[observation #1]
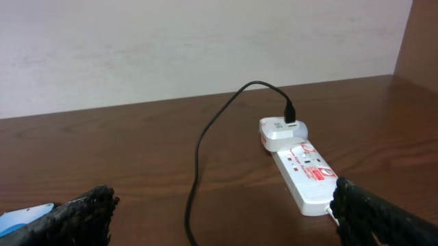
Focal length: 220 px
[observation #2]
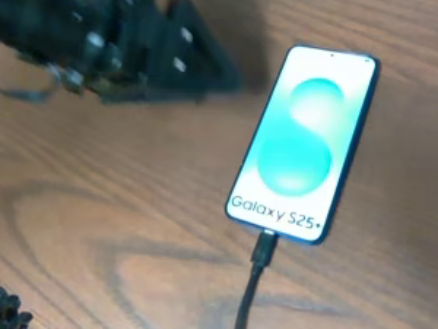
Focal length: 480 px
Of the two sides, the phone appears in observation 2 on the right.
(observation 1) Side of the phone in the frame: left.
